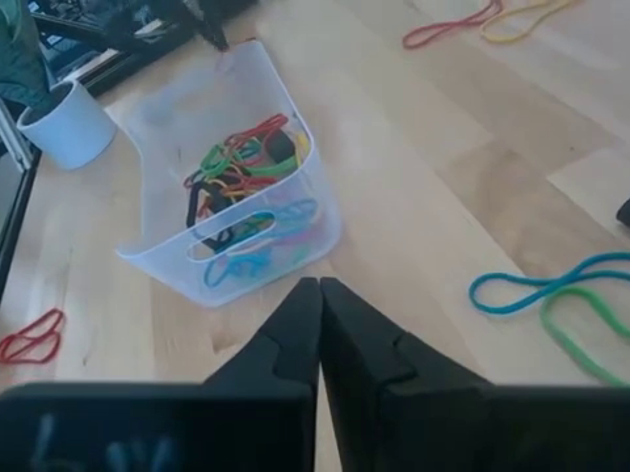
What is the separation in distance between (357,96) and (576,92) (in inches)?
6.64

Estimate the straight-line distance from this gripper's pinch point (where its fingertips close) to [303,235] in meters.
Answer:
0.166

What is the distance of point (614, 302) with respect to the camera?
0.215m

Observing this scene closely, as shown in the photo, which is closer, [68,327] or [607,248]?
[607,248]

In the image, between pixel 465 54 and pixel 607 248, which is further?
pixel 465 54

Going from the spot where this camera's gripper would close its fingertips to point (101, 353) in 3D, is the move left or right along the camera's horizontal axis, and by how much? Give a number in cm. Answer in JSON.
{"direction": "left", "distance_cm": 16.5}

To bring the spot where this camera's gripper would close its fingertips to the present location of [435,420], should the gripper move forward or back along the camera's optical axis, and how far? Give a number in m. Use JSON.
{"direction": "back", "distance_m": 0.061}

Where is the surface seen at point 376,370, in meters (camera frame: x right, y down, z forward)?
(0.009, 0.020, 0.065)

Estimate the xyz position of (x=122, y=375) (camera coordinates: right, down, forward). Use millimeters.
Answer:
(-138, 100, 293)

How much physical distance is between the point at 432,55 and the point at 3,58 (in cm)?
44.9

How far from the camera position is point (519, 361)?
21.3cm

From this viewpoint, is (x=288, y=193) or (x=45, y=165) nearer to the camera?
(x=288, y=193)

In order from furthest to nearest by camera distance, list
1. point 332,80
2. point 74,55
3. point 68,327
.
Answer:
point 74,55
point 332,80
point 68,327

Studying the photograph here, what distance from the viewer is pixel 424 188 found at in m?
0.300

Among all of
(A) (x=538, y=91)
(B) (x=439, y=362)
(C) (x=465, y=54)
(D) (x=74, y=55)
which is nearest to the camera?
(B) (x=439, y=362)

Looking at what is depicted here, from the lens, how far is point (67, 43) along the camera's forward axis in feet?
2.320

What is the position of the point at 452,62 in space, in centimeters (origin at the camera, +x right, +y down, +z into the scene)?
(11.6, -14.9, 37.5)

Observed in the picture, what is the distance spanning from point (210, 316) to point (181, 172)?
0.189 metres

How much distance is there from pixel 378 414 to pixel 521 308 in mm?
189

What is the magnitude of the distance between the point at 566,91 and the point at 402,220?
0.147m

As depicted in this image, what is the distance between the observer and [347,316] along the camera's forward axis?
0.084 metres

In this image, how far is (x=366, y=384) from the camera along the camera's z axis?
7.0 cm

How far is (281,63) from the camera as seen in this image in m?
0.490

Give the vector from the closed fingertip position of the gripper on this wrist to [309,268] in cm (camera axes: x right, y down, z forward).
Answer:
(-0.5, 0.4, 18.3)

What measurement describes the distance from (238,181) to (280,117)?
8.2 cm

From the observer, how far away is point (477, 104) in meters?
0.332

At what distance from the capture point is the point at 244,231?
0.818ft
